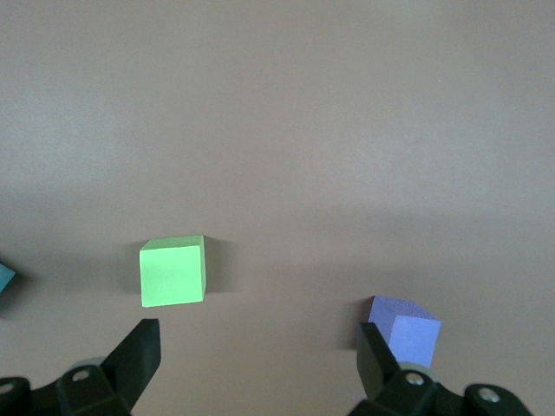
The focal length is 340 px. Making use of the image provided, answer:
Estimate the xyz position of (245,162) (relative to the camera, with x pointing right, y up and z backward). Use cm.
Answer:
(-4.0, 5.8, -39.4)

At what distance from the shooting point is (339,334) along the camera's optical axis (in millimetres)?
434

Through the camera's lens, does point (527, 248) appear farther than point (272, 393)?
Yes

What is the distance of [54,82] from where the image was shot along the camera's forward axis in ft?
1.164

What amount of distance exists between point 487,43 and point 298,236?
344 millimetres

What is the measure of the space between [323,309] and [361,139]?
21.8cm

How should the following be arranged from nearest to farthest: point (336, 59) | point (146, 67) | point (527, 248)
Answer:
1. point (146, 67)
2. point (336, 59)
3. point (527, 248)

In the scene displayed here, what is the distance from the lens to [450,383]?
1.534ft

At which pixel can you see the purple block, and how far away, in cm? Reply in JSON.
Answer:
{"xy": [408, 333], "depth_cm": 38.2}

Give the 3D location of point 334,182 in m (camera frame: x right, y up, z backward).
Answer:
(0.066, 0.036, -0.413)

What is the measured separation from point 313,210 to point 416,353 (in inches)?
8.07

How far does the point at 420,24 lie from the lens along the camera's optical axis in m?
0.409

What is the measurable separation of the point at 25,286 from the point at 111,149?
180 mm

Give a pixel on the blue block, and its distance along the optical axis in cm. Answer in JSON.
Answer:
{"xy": [4, 282], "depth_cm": 35.5}

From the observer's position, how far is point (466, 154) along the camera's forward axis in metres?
0.436

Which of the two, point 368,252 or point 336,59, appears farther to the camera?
point 368,252

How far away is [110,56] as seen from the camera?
1.183 feet

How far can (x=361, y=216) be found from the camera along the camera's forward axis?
42.3 centimetres

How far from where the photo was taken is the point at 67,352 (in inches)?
15.14
